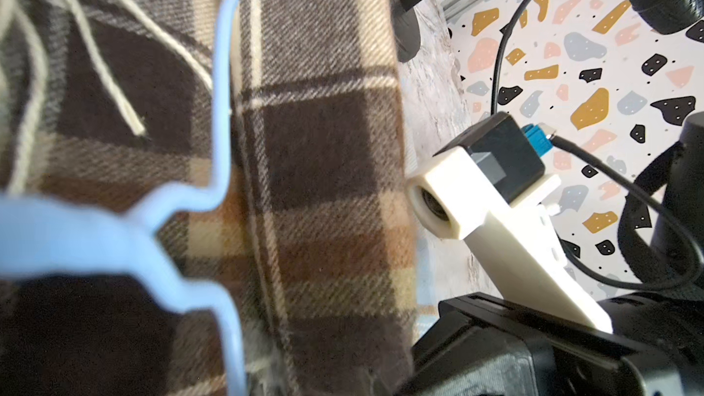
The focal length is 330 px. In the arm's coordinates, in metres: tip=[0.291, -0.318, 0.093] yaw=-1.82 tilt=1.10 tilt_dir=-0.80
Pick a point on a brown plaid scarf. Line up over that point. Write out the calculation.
Brown plaid scarf: at (4, 378)
Going straight down, the gripper lands at: (233, 380)
Offset right in the image ~ -0.065 m
Offset up in the image ~ 0.004 m
Image right, in the arm's axes = (cos(yaw), sin(yaw)) = (cos(-1.82), sin(-1.82)) = (-0.247, -0.969)
Image up, in the arm's axes = (-sin(yaw), cos(yaw)) = (0.969, -0.247)
Move = offset right * image right + offset up * image up = -0.065 * (-0.247, -0.969) + 0.004 * (0.969, -0.247) = (0.020, 0.062) m
New position = tip + move = (0.291, -0.318) + (0.020, 0.062) = (0.311, -0.256) m
Distance to move = sqrt(0.020**2 + 0.062**2) = 0.065 m
Lined up before the move (within 0.02 m)? 0.065 >= 0.02, so no
